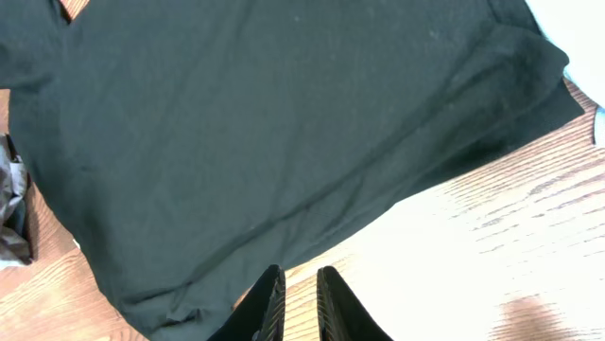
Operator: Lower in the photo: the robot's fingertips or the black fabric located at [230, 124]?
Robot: In the photo, the robot's fingertips appear lower than the black fabric located at [230, 124].
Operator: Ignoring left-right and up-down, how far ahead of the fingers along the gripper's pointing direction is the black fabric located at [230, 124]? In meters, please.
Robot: Roughly 0.236 meters.
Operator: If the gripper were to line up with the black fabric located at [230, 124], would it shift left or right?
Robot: Should be left.
